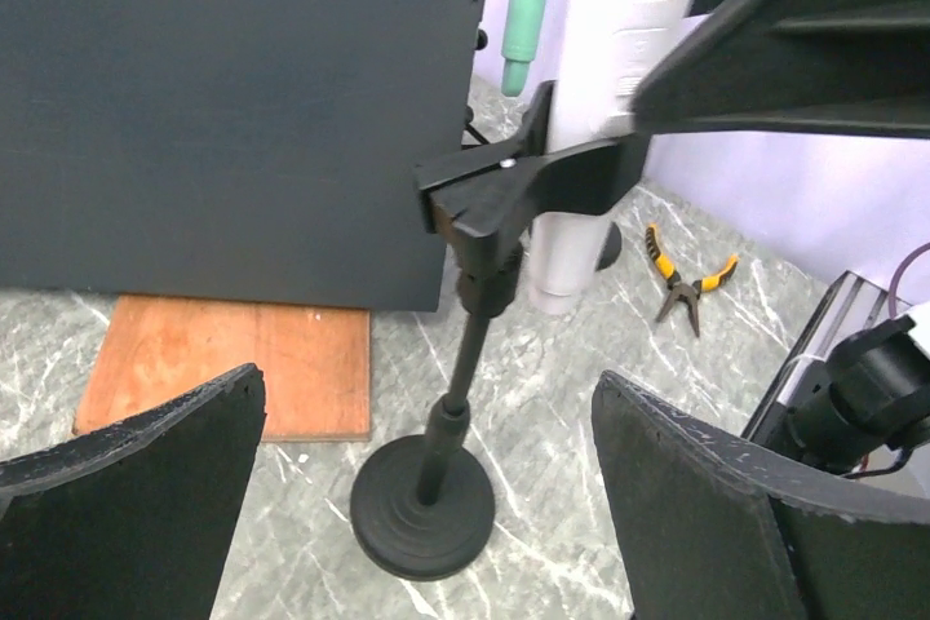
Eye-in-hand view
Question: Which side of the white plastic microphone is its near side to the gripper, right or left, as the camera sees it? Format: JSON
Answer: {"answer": "left"}

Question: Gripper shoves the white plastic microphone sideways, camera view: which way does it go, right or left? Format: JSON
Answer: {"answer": "right"}

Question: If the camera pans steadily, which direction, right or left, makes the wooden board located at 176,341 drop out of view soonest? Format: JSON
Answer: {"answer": "right"}

